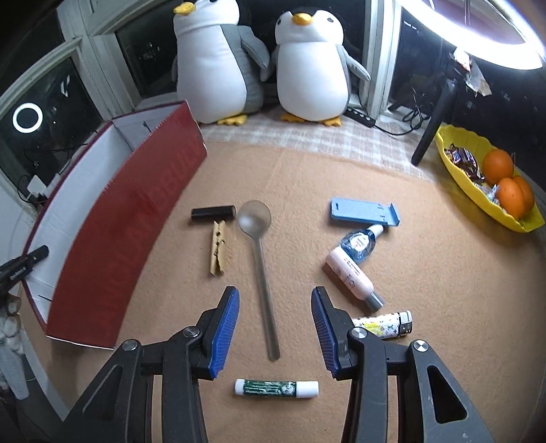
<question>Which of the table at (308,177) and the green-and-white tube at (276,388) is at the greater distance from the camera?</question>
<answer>The table lies farther out.</answer>
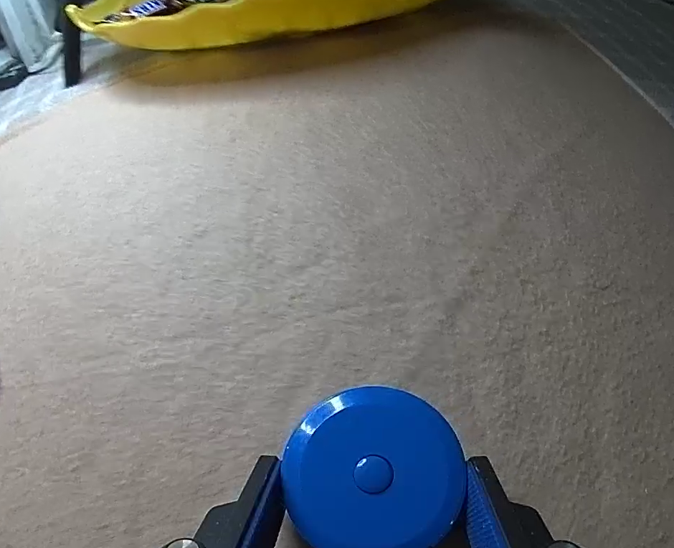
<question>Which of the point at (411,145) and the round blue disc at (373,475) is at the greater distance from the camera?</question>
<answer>The point at (411,145) lies farther out.</answer>
